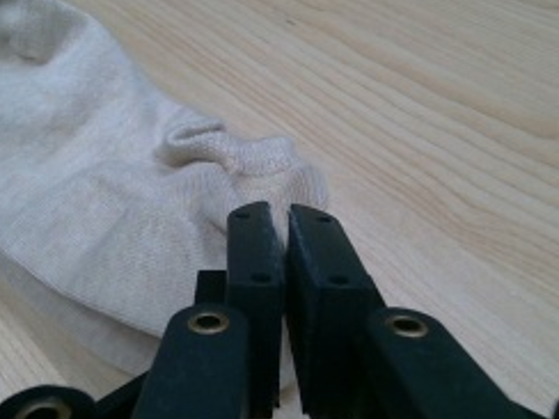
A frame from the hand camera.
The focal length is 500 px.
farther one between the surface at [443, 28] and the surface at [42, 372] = the surface at [443, 28]
